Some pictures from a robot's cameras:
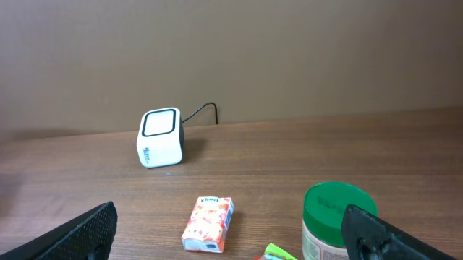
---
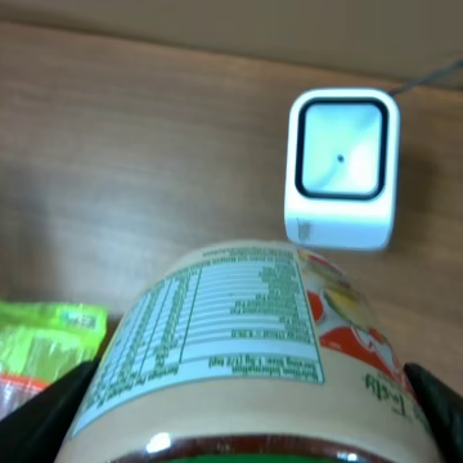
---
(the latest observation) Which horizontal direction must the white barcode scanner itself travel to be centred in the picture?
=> left
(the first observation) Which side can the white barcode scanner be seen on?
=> left
